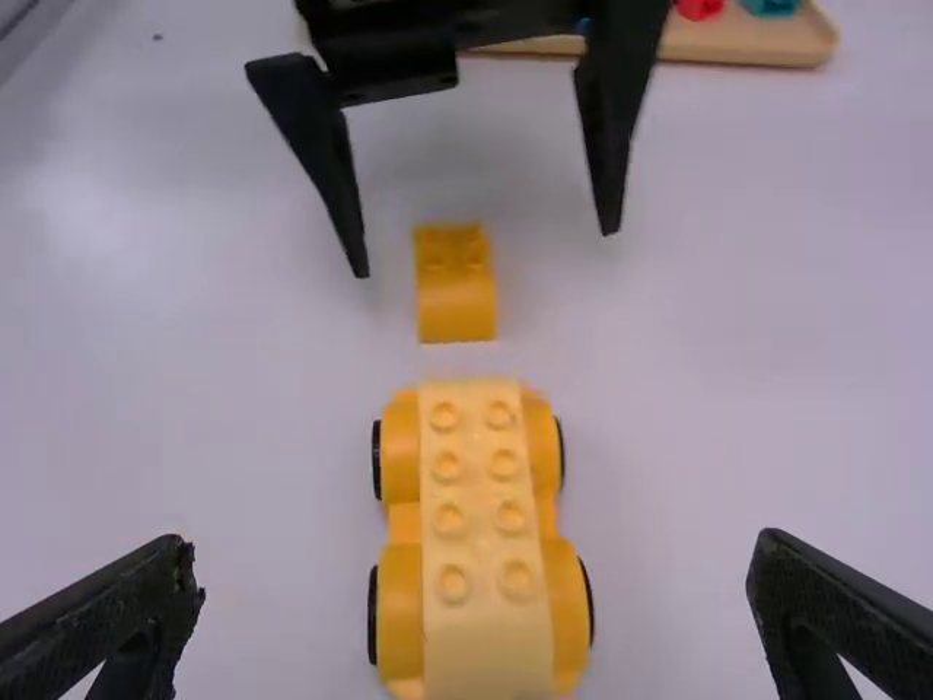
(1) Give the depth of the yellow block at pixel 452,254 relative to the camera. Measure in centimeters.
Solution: 23.5 cm
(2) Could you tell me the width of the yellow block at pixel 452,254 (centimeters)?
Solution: 3.0 cm
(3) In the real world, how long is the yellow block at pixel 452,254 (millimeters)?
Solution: 49 mm
